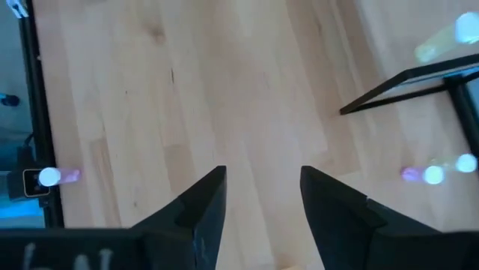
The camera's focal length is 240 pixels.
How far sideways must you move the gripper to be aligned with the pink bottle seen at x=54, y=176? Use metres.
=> 0.288 metres to the left, approximately.
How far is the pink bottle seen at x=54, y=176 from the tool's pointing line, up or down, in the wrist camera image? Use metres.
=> Nudge it 0.131 metres down.
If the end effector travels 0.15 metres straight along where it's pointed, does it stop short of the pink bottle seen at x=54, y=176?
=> Yep.
